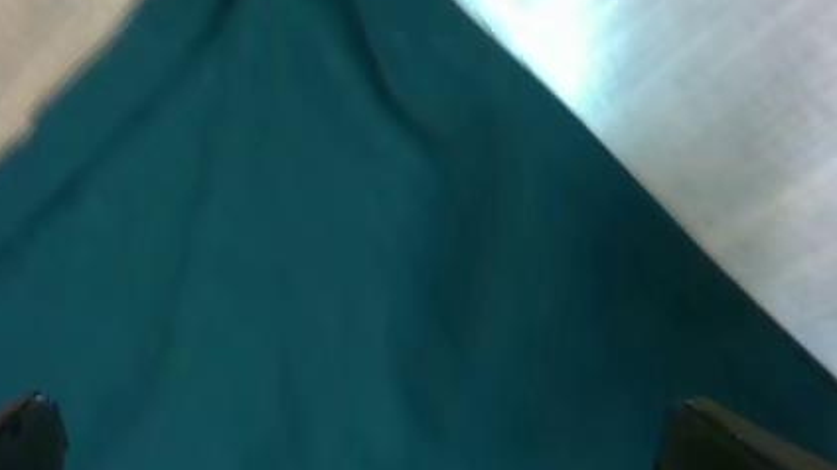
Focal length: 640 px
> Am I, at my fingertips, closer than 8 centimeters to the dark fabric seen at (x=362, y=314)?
no
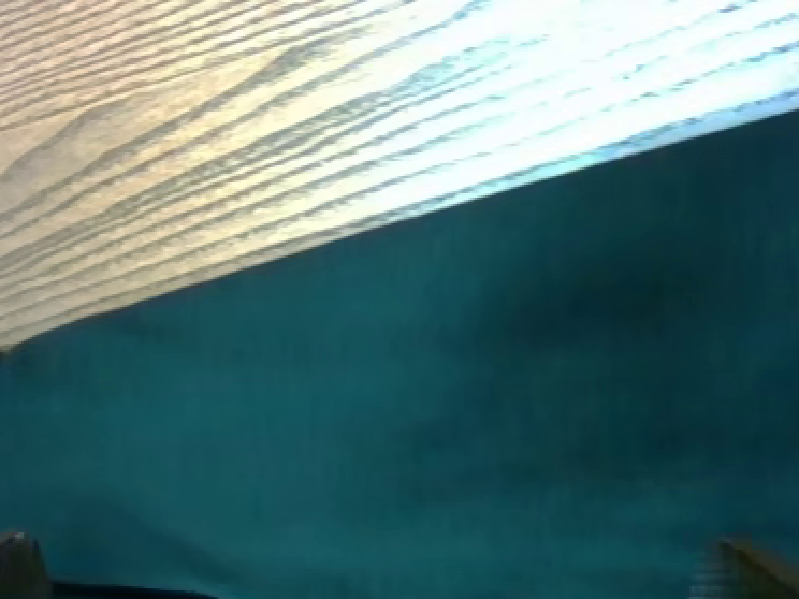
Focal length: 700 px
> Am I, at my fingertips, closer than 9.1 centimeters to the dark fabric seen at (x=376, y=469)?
no
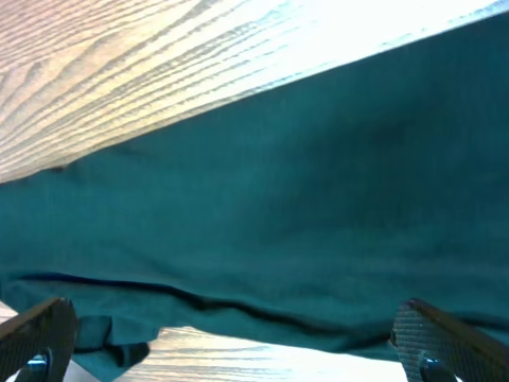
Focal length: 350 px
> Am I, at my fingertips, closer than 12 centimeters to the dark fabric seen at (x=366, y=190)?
no
